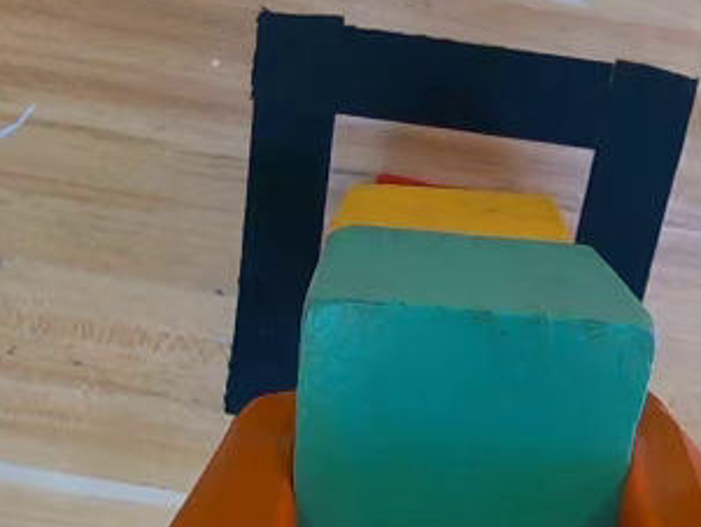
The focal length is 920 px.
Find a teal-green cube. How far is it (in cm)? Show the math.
Position in the image: (473, 367)
Opposite edges: (298, 409), (632, 437)
Size in pixels = √((632 - 298)² + (437 - 409)²) = 335 px
Actual size ≈ 4.0 cm
Depth = focal length · actual size / size in pixels = 920 · 4.0 / 335 = 11.0 cm
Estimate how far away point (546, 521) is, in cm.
11.5
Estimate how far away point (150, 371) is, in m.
0.247
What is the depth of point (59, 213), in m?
0.233
